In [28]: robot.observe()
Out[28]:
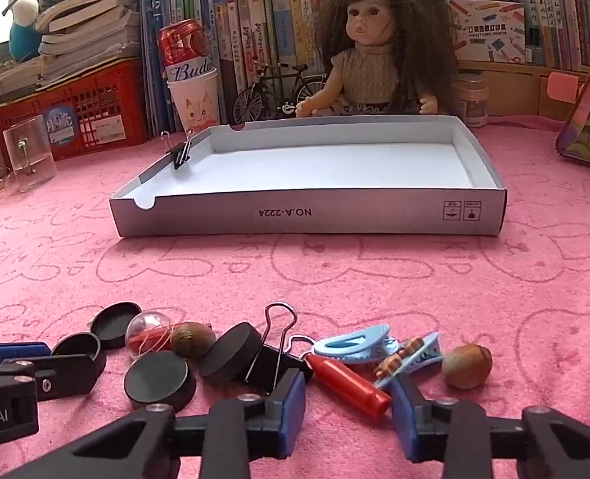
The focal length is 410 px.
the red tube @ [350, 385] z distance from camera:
16 cm
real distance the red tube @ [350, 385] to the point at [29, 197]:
56 cm
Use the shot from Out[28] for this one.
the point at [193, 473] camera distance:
14 cm
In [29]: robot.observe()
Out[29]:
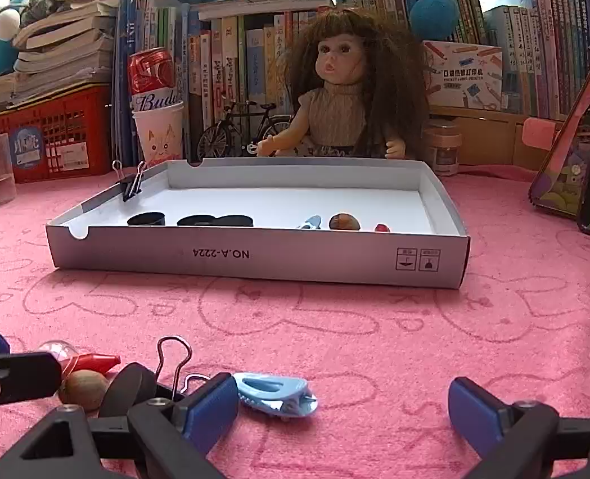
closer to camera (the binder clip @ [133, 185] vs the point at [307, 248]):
the point at [307, 248]
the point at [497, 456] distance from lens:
6 cm
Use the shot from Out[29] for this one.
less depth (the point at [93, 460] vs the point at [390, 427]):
the point at [93, 460]
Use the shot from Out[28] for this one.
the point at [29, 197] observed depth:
52 cm
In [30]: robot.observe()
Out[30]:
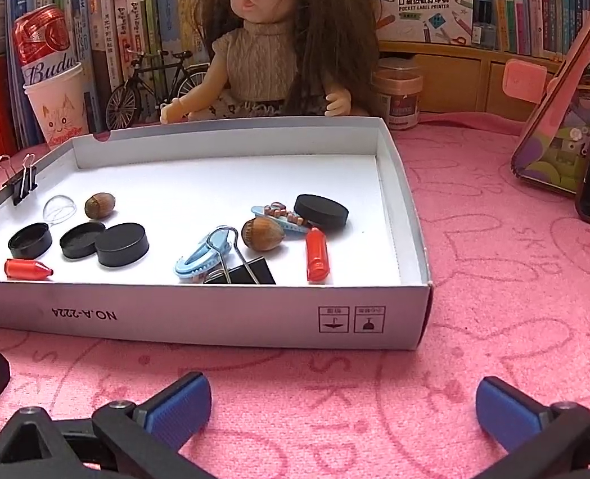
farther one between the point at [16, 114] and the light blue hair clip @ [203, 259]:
the point at [16, 114]
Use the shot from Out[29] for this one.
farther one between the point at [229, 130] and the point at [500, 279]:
the point at [229, 130]
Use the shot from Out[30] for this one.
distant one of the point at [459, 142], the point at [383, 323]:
the point at [459, 142]
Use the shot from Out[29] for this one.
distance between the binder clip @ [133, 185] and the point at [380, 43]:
31 cm
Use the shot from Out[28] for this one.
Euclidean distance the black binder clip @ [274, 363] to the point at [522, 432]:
12 cm
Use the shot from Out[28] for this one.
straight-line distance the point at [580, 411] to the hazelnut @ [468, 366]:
6 cm
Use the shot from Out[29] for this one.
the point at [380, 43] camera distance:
45 cm
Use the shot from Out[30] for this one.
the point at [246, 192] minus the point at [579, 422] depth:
24 cm
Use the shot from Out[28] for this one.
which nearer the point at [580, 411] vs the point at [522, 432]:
the point at [522, 432]
